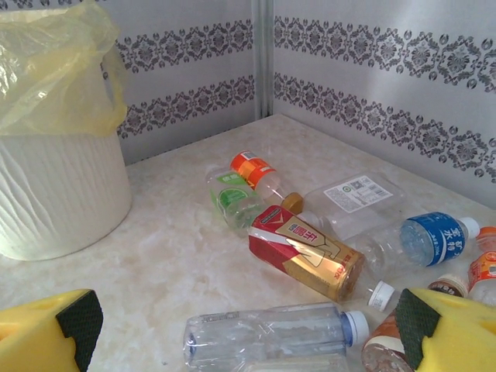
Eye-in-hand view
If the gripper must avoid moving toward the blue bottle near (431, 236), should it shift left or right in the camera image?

left

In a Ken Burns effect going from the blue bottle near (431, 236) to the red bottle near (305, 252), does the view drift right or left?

left

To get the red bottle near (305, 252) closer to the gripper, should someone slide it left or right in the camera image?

left

